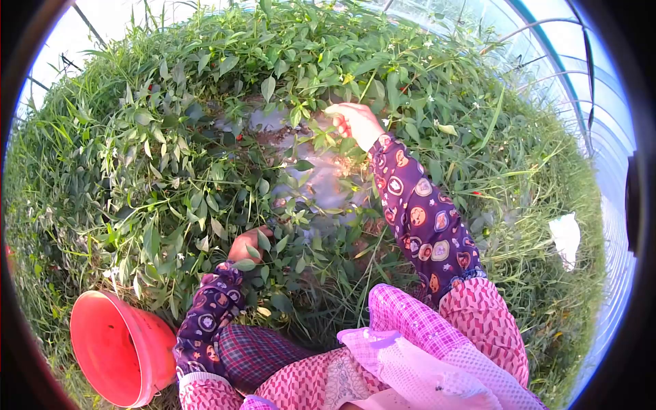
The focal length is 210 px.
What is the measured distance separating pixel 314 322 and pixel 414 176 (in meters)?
0.534

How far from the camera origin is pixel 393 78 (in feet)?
1.115

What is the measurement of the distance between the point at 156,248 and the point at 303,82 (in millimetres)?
546

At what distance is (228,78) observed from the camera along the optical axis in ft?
2.102

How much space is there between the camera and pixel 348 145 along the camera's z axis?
0.513m

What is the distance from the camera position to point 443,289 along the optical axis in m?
0.233

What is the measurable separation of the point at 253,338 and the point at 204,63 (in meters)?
0.589

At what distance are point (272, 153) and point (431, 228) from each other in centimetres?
58.9

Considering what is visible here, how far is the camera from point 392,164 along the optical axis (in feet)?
1.197

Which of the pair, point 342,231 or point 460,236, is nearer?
point 460,236

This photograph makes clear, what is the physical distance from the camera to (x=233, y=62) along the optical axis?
393mm

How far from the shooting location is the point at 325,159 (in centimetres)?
72.8

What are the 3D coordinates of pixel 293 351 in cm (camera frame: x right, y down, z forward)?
(-5.5, 28.2, 32.4)

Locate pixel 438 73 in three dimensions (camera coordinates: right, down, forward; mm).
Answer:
(322, -359, 432)

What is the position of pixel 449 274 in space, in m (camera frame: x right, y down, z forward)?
(0.171, 0.096, 0.234)

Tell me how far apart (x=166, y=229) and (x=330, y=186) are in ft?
1.704

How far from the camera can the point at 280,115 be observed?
0.786m

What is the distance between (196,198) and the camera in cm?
40.7

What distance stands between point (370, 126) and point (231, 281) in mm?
428

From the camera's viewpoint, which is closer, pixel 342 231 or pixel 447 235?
pixel 447 235
